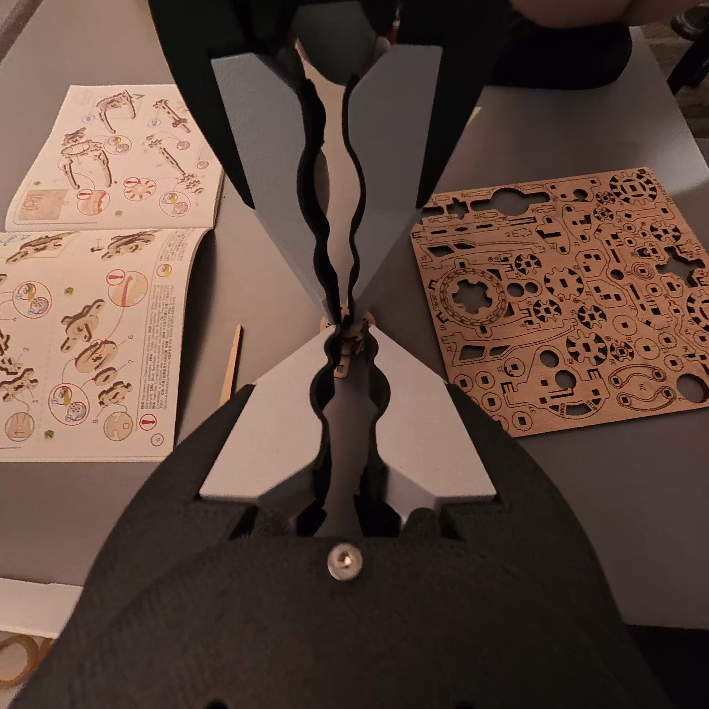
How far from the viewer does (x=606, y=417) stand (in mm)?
156

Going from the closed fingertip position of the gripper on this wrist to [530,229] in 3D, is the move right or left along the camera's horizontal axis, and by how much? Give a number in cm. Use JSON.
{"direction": "right", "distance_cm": 11.8}

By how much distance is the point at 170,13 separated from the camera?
79 mm

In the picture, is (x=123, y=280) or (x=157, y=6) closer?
(x=157, y=6)

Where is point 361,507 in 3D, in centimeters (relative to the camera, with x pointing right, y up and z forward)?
(0.3, -7.5, 14.6)

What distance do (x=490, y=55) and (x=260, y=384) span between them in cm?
11.1

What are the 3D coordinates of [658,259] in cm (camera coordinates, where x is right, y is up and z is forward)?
(19.2, 6.0, 18.8)

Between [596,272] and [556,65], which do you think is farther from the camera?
[556,65]

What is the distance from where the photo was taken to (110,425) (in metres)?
0.156

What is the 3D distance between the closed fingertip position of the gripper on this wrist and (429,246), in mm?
85

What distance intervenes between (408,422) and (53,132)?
35.4 cm

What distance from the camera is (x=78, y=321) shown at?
16.5 cm

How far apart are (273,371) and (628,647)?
9.7 cm

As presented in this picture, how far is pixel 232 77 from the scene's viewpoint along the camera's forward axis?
87mm

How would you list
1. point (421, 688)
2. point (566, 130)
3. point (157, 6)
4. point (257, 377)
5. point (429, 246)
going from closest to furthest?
point (421, 688), point (157, 6), point (257, 377), point (429, 246), point (566, 130)

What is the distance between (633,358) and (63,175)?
1.301ft

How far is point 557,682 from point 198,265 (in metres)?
0.225

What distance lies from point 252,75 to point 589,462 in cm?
21.2

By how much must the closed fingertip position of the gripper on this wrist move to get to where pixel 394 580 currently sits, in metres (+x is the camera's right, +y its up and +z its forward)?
(0.007, -0.051, -0.105)

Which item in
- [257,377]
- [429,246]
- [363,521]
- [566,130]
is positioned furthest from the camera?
[566,130]

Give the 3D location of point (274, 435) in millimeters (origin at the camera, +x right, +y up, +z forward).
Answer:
(-21, -21, 78)

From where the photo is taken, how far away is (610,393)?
0.161 meters

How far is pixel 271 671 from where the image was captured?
4.0 centimetres

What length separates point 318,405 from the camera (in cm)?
9.6

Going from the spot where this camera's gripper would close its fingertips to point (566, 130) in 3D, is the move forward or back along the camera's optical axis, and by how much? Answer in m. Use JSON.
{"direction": "forward", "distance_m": 0.077}

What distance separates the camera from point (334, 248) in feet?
0.650

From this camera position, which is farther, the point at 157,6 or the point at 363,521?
the point at 363,521
